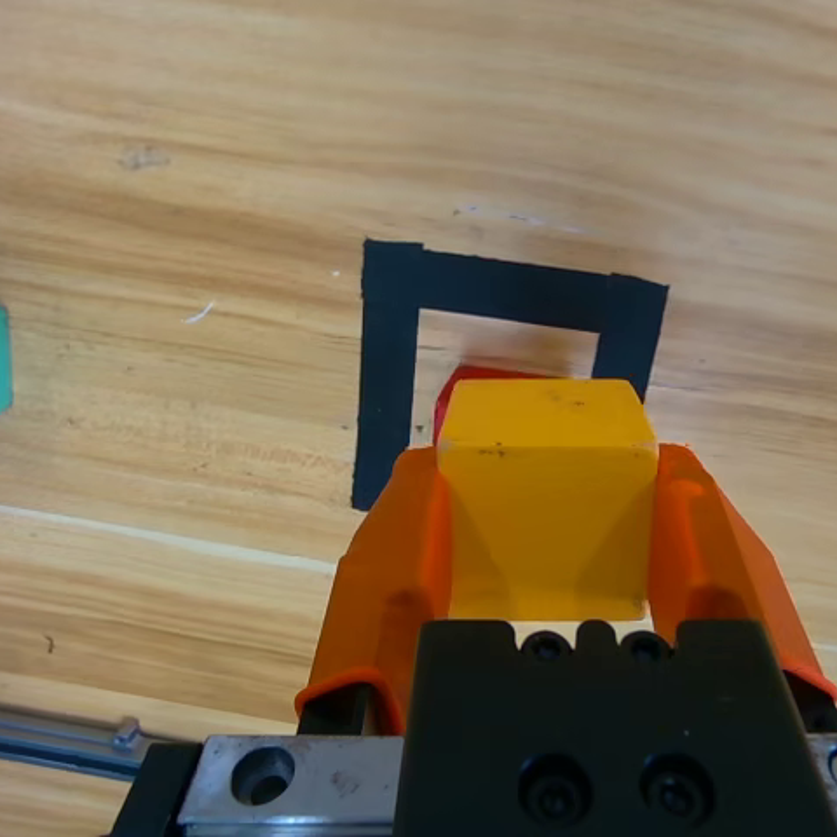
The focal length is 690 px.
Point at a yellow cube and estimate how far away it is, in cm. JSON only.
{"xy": [546, 461], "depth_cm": 13.2}
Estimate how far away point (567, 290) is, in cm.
22.9
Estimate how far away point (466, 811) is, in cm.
6.4
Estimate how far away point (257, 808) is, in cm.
7.7
